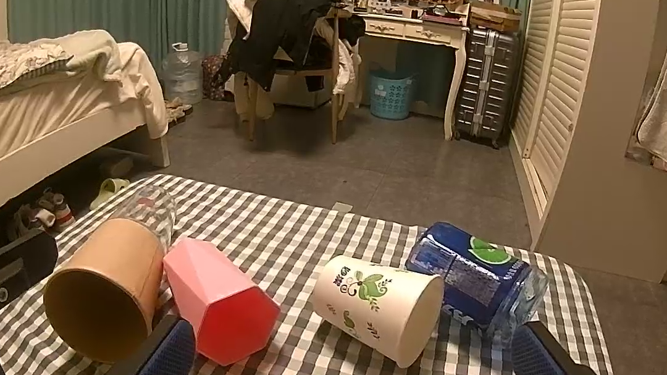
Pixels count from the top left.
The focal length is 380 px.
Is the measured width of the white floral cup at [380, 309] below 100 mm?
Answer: Yes
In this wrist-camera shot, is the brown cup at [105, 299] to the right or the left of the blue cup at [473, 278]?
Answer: Left
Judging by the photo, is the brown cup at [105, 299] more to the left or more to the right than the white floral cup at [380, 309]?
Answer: Left
